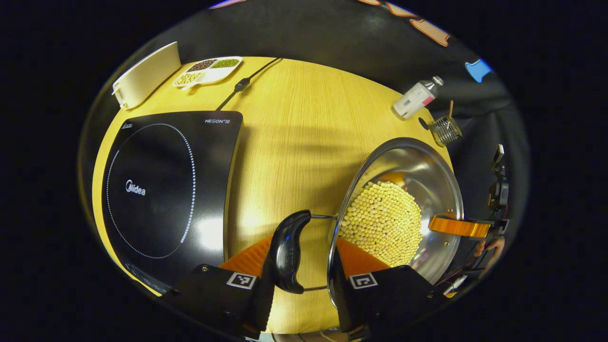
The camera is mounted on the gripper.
What's the distance to the spot at pixel <202, 177> from the camera position, in m? Digits only. -> 0.130
Guess how far the bottle at <415, 99> is from the lens. Answer in m. Digits only. -> 0.242
From where this photo was taken, how far away is the spot at pixel <191, 255>, in m? Digits only. -> 0.101
Find the distance between the steel pot at <418, 164> and the camera. Answer in m. Digits only. -> 0.172
If you measured straight from the bottle at <415, 99> to the steel pot at <418, 164> with a ruler, what would you get, in m? Digits only. -> 0.216
Depth of the spot at pixel <273, 247> from the viewer, in m? Digits only. -> 0.102
